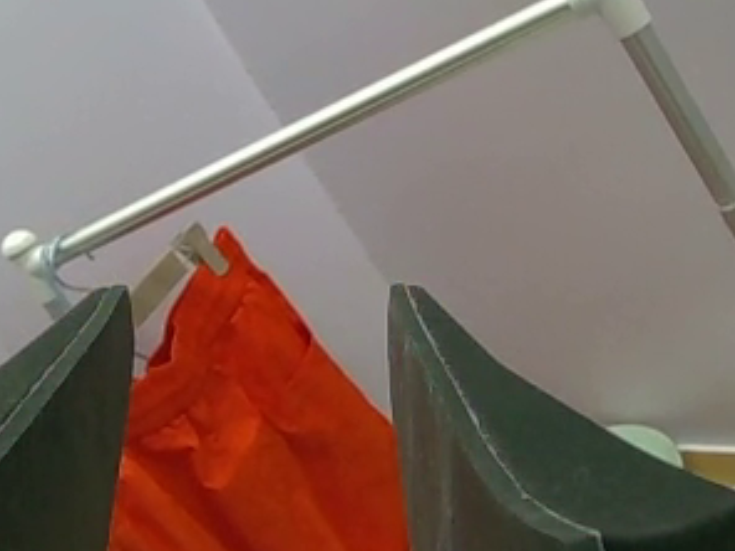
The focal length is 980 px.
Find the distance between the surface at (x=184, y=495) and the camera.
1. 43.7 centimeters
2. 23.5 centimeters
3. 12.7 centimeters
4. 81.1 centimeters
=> 4.
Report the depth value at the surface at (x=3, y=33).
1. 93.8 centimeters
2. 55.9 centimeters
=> 1.
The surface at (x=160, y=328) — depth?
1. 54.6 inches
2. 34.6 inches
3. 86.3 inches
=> 2.
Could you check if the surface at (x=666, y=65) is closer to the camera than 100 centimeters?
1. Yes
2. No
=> 1.
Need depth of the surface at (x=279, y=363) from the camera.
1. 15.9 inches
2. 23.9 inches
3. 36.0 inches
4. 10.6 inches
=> 3.
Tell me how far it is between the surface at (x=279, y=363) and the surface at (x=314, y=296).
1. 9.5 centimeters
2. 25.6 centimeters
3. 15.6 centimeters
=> 2.
